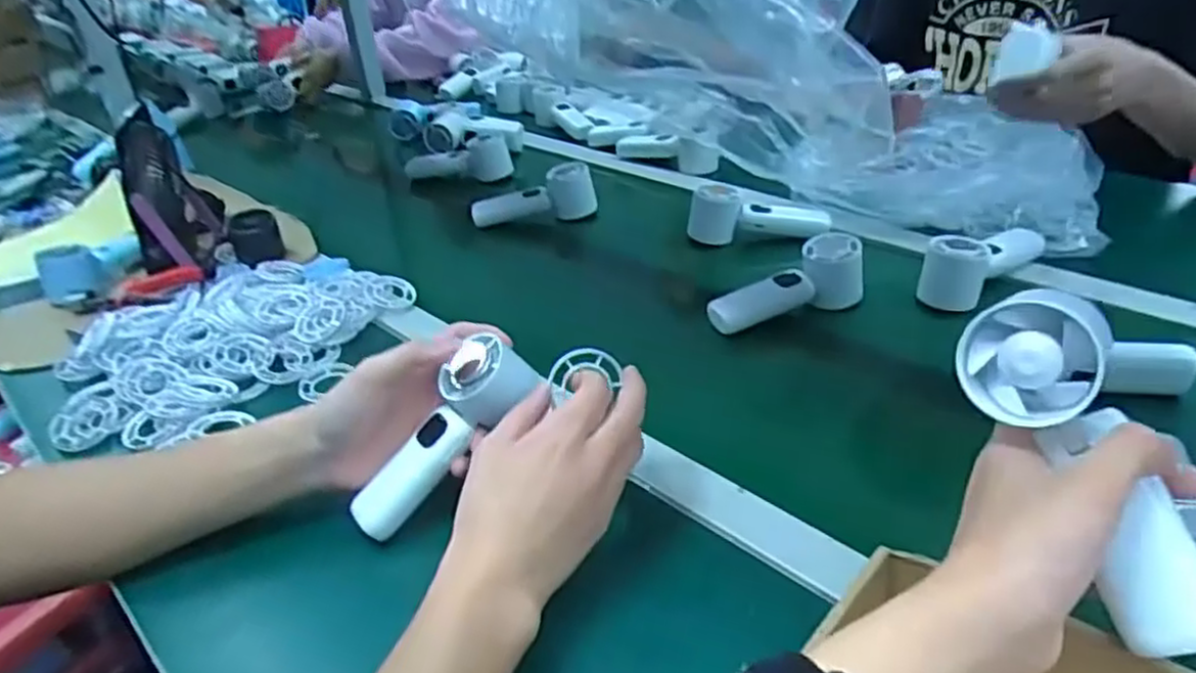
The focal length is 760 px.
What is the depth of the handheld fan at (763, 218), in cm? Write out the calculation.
Opposite edges: (692, 194), (830, 229)
Real size: about 16.0 cm
Size in the image = sqrt((830 - 692)^2 + (229 - 194)^2) = 142 px
Distance from the camera = focal length * real size / size in the image = 760 * 16.0 / 142 = 85.6 cm
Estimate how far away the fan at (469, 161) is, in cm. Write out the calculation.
Opposite edges: (403, 167), (514, 167)
Real size: about 16.3 cm
Size in the image = 514 - 403 = 111 px
Distance from the camera = focal length * real size / size in the image = 760 * 16.3 / 111 = 111.6 cm
